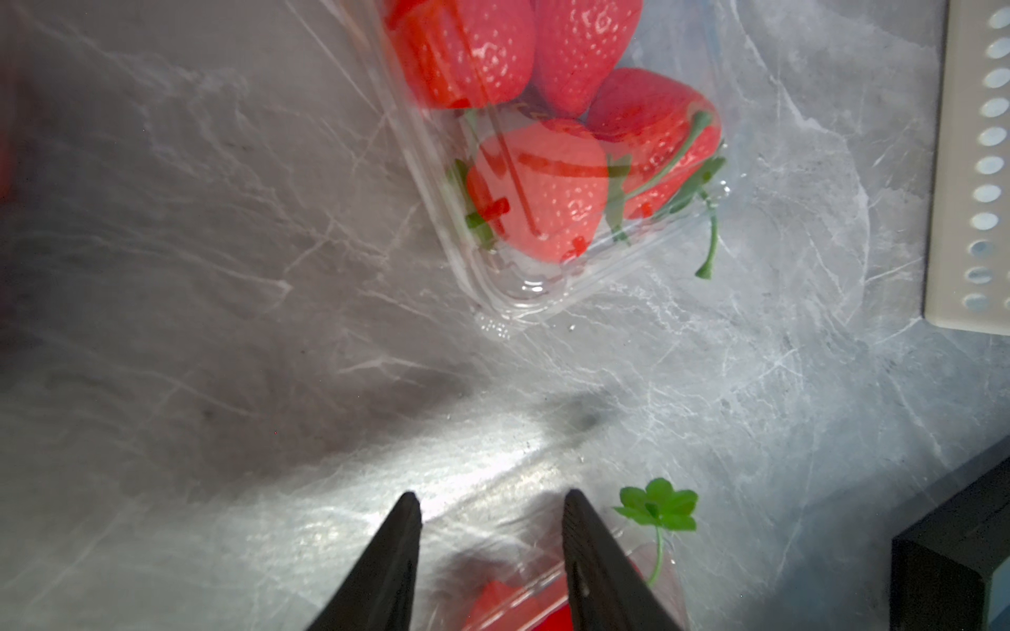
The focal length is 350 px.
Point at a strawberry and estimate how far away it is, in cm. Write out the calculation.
Location: (464, 44)
Endpoints: (397, 54), (534, 54)
Span in the image = 534 - 397 = 137 px
True span ≈ 3.3 cm
Distance from the camera = focal length · true span / span in the image = 350 · 3.3 / 137 = 8.4 cm
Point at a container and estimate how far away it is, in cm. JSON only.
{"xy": [566, 156], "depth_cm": 8.9}
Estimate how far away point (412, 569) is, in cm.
6.7
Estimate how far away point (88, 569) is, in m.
0.09
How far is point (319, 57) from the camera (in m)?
0.10
